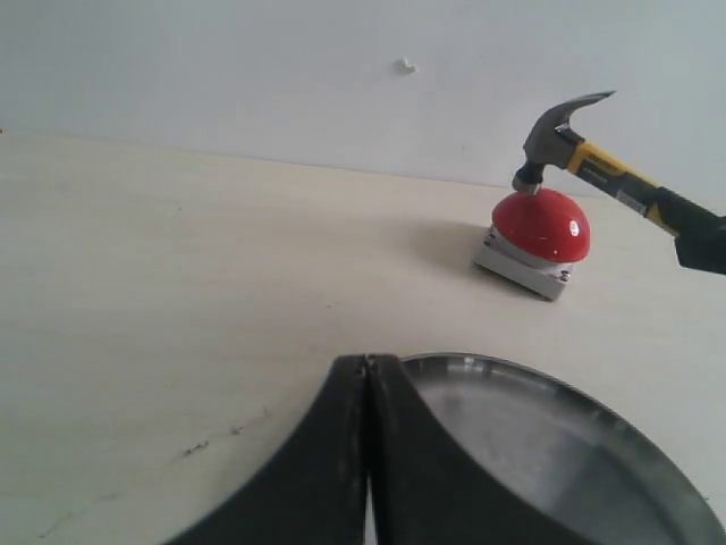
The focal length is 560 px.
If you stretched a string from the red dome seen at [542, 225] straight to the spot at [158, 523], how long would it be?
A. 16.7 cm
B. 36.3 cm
B. 36.3 cm
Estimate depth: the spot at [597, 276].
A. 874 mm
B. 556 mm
B. 556 mm
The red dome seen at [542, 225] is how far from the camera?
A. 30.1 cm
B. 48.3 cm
B. 48.3 cm
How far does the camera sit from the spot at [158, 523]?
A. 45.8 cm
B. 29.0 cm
B. 29.0 cm
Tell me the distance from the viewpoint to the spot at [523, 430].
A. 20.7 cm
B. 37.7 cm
B. 37.7 cm
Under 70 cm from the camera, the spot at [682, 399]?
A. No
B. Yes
B. Yes
